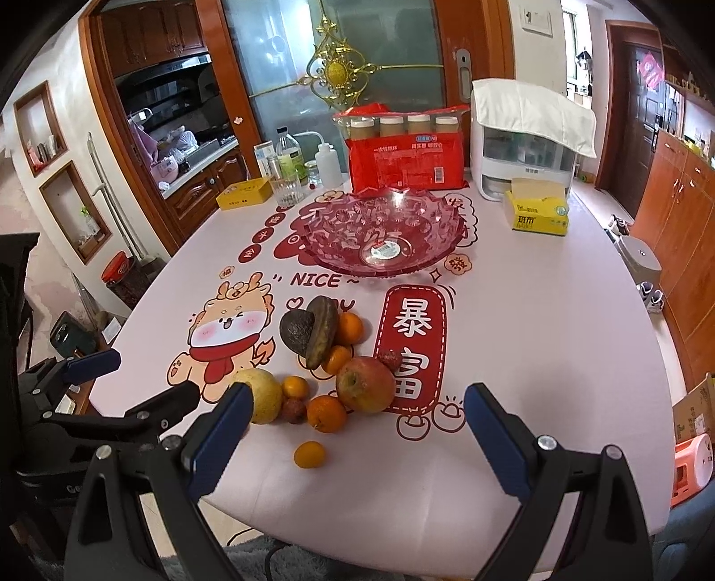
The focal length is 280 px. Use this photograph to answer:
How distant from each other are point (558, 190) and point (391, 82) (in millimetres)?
516

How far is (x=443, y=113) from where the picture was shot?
0.501 m

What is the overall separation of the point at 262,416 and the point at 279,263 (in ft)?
1.072

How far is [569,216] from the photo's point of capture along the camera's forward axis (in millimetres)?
502

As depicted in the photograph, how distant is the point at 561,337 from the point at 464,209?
36.1cm

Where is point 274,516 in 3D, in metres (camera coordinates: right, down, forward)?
(-0.098, 0.243, 0.239)

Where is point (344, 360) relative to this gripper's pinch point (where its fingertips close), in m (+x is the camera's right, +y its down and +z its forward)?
(-0.018, 0.029, 0.204)

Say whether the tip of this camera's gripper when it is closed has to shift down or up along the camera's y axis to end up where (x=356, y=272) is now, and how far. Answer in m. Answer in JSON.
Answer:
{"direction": "up", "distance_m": 0.085}

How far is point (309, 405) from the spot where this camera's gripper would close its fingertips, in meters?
0.195

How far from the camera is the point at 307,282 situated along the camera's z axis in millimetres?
476

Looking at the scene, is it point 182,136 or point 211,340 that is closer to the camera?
point 211,340

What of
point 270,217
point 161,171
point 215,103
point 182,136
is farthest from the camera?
point 215,103

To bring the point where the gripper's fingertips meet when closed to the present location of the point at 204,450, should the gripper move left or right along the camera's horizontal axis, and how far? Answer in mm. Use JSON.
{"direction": "left", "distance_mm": 52}

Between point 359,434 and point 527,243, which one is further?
point 527,243

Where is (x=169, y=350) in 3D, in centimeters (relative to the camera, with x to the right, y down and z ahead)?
(-36.2, 8.1, 42.7)

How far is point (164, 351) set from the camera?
1.394 feet

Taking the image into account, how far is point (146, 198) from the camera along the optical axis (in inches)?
40.01

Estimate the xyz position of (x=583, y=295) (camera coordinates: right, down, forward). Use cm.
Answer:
(39.7, -2.1, 36.0)

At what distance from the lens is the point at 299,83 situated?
595mm

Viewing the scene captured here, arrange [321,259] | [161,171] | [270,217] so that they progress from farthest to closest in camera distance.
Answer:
1. [161,171]
2. [270,217]
3. [321,259]

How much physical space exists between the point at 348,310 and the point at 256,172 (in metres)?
0.706

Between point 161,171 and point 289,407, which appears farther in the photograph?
point 161,171

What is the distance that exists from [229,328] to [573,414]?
1.782 feet

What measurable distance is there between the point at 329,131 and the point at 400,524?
93.2 centimetres

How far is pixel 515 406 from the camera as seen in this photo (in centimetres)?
28.1

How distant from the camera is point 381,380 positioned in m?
0.288

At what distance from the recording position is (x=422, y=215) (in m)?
0.501
